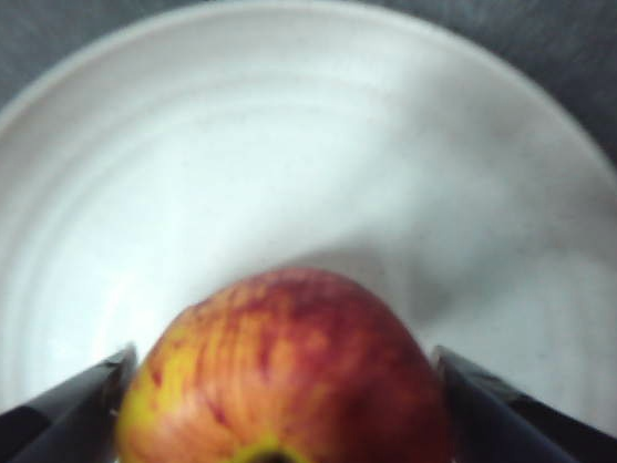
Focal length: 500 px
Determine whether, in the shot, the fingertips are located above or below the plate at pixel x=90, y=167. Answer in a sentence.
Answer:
The fingertips appear below the plate at pixel x=90, y=167 in the shot.
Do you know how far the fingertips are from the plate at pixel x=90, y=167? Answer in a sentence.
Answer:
The Euclidean distance from the gripper fingertips to the plate at pixel x=90, y=167 is 7.5 cm.
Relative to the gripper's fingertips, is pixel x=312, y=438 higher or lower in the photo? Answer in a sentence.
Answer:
Pixel x=312, y=438 is lower in the photo.
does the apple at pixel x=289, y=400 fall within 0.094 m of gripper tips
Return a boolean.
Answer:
True
